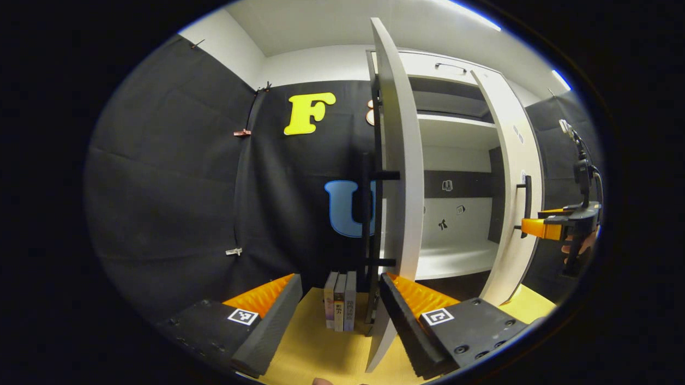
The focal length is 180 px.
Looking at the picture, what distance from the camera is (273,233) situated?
84.6 centimetres

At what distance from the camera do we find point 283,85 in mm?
918

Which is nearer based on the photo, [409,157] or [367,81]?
[409,157]

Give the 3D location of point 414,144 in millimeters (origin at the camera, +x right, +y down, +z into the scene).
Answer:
(65, -49, 143)

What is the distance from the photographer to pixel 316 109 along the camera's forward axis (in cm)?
87.6

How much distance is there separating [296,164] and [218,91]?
0.650 metres

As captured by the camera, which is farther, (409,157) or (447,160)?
(447,160)

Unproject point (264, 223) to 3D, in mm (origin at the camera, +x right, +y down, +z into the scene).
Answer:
(-414, 185, 845)

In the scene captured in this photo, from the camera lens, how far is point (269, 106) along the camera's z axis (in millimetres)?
905

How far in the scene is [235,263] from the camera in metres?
0.724

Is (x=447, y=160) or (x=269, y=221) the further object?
(x=269, y=221)

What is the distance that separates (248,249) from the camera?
82.0 centimetres

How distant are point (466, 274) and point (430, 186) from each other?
1.262ft

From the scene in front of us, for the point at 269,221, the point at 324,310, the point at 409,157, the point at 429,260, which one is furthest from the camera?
the point at 269,221

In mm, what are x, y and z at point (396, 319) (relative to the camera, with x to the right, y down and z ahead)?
(35, 92, 79)

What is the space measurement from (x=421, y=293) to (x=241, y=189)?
0.924 meters

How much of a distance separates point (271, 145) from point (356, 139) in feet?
1.522

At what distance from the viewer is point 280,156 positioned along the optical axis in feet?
2.859

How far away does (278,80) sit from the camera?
952 mm

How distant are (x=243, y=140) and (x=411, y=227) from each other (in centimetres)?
100.2

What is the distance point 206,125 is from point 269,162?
41.6 centimetres

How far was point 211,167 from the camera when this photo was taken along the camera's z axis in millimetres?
632

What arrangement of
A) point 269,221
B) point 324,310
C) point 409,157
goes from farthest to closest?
point 269,221 > point 324,310 > point 409,157
